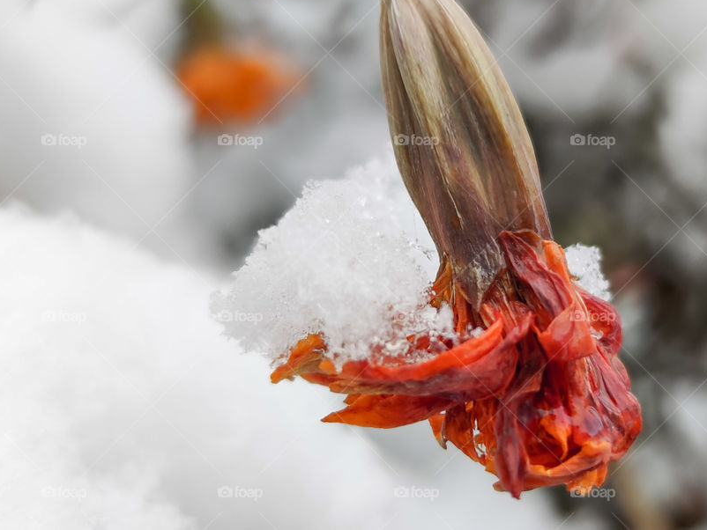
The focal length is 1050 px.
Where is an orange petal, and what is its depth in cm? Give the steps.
Position in the image: (388, 410)
Edge pixels: (323, 418), (451, 404)
Size in the image = √((451 − 323)² + (418 − 404)²) = 129 px
True size ≈ 1.1 cm
Depth = focal length × true size / size in the image = 1050 × 1.1 / 129 = 9.0 cm
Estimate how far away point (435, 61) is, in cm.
9.1
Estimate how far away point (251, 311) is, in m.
0.09
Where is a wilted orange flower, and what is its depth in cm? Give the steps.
Position in the image: (505, 377)
Edge pixels: (275, 371), (627, 379)
Size in the image = √((627 − 275)² + (379 − 371)²) = 352 px
True size ≈ 3.0 cm
Depth = focal length × true size / size in the image = 1050 × 3.0 / 352 = 8.9 cm
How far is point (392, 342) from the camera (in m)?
0.09
